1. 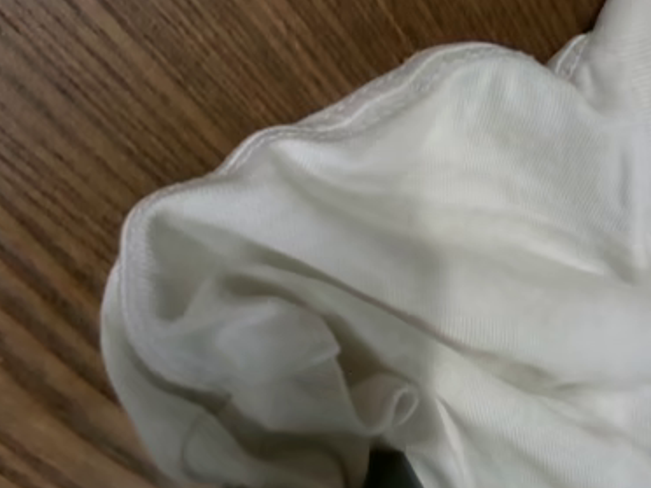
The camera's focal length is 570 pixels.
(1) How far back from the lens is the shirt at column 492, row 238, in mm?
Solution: 110
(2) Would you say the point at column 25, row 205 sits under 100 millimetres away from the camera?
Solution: Yep.
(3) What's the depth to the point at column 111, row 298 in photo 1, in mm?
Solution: 93
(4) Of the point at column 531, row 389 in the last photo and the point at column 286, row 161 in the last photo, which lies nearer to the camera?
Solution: point at column 286, row 161 in the last photo
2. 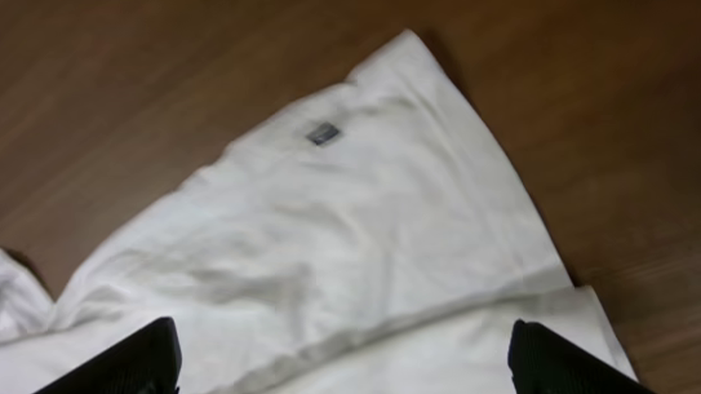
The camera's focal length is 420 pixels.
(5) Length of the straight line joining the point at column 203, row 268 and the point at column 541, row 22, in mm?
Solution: 265
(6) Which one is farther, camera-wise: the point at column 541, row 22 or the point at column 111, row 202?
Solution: point at column 111, row 202
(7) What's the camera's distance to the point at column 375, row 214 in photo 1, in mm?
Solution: 101
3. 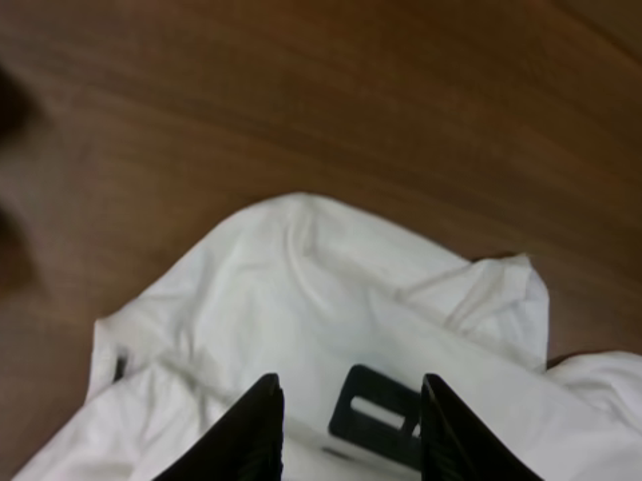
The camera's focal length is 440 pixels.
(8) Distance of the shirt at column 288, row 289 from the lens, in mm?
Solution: 272
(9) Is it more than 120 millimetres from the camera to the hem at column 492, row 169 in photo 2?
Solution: Yep.
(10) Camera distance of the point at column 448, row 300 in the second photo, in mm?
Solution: 244
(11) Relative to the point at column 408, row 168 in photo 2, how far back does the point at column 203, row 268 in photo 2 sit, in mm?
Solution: 56
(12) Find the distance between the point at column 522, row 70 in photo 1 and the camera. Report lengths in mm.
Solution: 103
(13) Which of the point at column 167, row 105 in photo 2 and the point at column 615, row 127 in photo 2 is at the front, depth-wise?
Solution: point at column 615, row 127 in photo 2
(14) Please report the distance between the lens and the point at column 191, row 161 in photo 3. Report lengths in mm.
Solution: 259
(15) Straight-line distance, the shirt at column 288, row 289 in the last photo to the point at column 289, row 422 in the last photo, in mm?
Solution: 81
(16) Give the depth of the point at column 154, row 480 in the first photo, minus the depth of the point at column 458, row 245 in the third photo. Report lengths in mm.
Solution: -213
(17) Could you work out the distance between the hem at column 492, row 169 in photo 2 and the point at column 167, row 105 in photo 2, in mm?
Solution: 230
